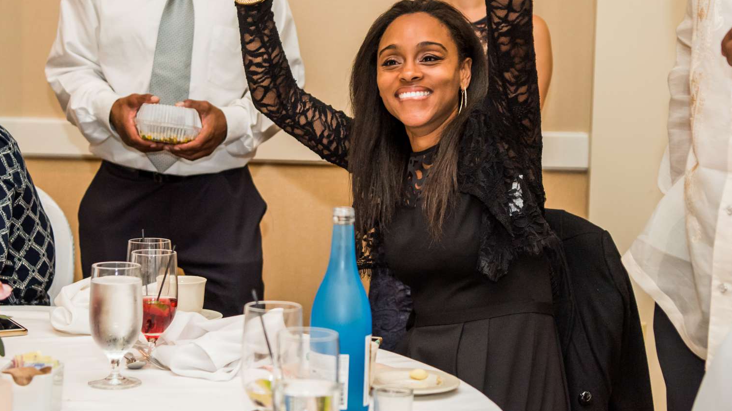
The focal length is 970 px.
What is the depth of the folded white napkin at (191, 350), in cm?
141.7
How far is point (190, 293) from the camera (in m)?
1.701
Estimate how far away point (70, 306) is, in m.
1.648
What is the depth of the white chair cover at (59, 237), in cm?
226.8
